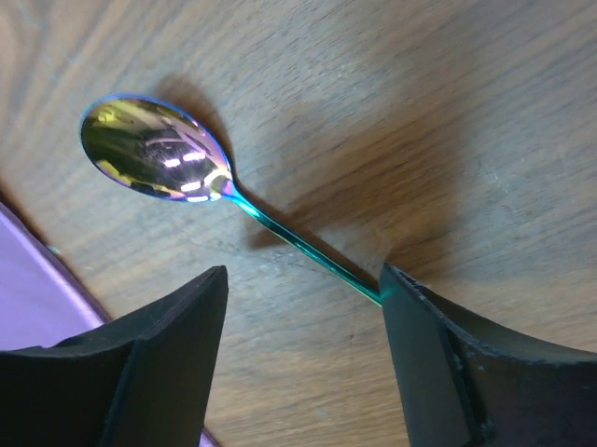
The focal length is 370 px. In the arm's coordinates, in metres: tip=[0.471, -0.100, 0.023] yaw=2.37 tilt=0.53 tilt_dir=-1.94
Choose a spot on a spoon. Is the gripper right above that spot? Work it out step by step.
Spoon: at (145, 143)
Spot straight below the gripper: (307, 263)
Error right in the image ≈ -0.056 m
Error up in the image ≈ 0.052 m
Image right, in the arm's axes = (cos(yaw), sin(yaw)) = (cos(2.37), sin(2.37)) = (-0.717, 0.697)
Image up, in the arm's axes = (-sin(yaw), cos(yaw)) = (-0.697, -0.717)
Move = error right · image right + error up · image up = -0.056 · (-0.717, 0.697) + 0.052 · (-0.697, -0.717) = (0.004, -0.076) m
New position = tip + move = (0.471, -0.100) + (0.004, -0.076) = (0.475, -0.176) m
Length of the move = √(0.004² + (-0.076)²) = 0.076 m
Lined up (within 0.02 m)? 0.076 ≥ 0.02, so no
